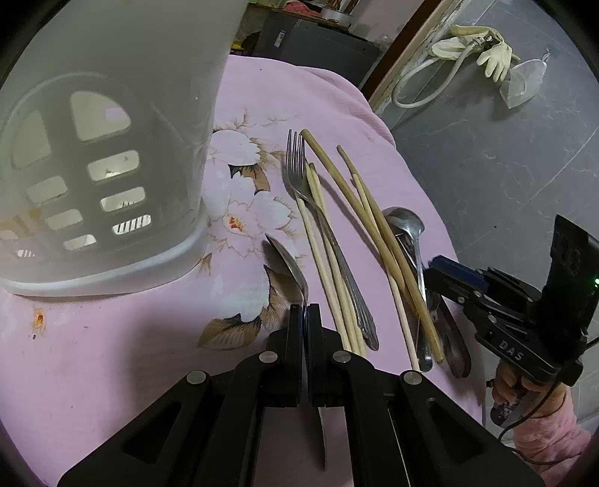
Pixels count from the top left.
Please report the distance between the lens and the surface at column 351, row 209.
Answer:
About 19.5 centimeters
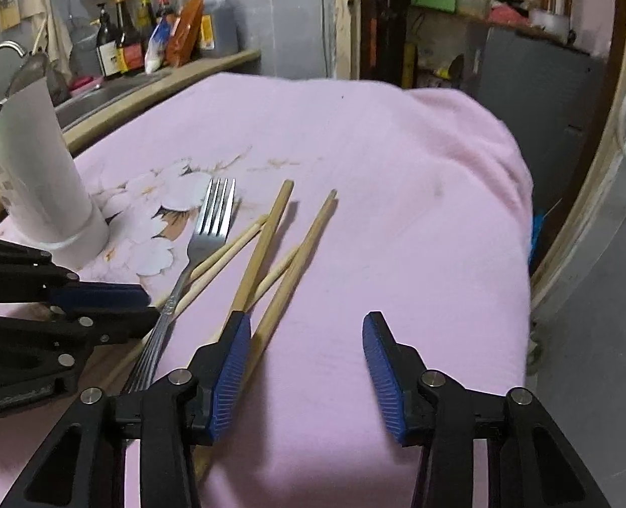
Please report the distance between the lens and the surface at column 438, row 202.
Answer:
About 20.3 centimeters
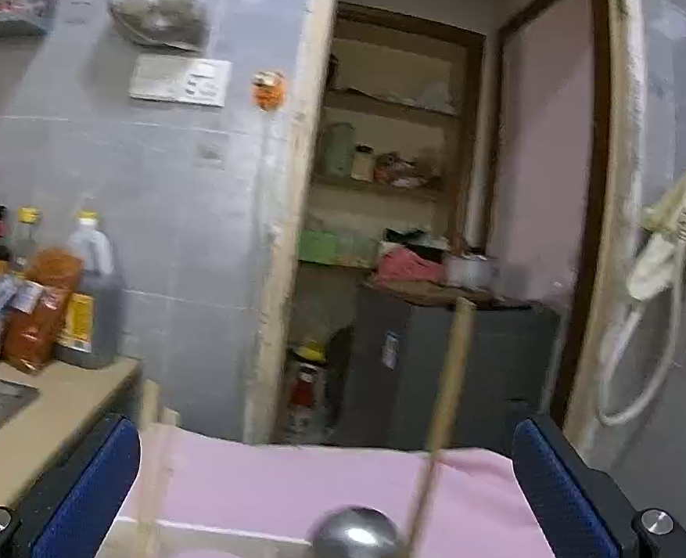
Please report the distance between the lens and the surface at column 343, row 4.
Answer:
About 196.4 centimeters
